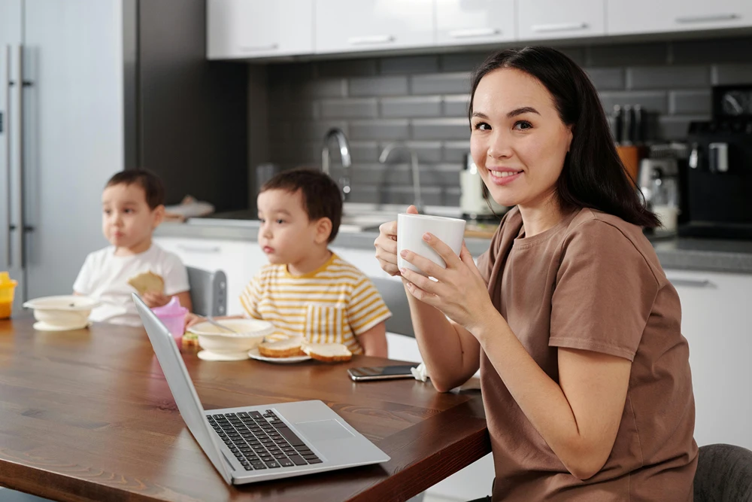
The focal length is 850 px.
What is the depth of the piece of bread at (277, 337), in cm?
192.5
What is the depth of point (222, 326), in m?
1.709
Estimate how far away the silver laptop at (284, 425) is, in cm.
110.4
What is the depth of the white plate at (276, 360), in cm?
160.2
